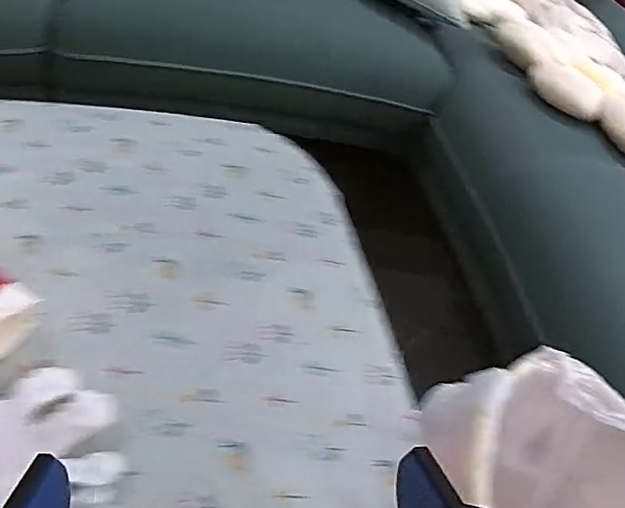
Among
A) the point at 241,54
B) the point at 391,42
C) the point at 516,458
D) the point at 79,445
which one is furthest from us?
the point at 391,42

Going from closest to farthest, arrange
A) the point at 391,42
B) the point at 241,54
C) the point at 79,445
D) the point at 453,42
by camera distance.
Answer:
the point at 79,445 → the point at 241,54 → the point at 391,42 → the point at 453,42

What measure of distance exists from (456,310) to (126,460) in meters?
0.97

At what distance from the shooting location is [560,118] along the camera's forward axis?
0.98m

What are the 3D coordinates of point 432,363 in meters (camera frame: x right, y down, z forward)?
(0.228, 0.200, 1.040)

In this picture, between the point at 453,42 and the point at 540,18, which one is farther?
the point at 540,18

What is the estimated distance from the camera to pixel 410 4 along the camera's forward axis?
102.0 centimetres

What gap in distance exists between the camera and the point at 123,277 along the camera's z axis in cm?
35.8

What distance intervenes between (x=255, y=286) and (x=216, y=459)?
0.439 ft

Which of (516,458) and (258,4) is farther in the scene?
(258,4)

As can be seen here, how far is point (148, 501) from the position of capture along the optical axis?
266 mm

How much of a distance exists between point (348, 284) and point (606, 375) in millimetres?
432

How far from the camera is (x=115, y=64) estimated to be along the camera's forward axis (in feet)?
2.60

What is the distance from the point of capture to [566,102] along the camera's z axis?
976 millimetres

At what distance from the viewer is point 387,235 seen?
48.80 inches

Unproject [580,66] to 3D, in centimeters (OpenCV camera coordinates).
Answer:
(60.4, -42.0, 112.2)

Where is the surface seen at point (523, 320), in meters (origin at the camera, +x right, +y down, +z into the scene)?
(0.303, 0.089, 0.769)

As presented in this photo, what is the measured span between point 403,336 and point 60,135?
77.6cm

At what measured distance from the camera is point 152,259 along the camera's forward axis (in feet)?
1.24

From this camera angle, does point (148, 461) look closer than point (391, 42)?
Yes

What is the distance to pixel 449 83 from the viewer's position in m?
1.03

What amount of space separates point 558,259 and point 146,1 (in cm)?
71.0

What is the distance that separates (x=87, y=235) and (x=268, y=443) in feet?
0.61
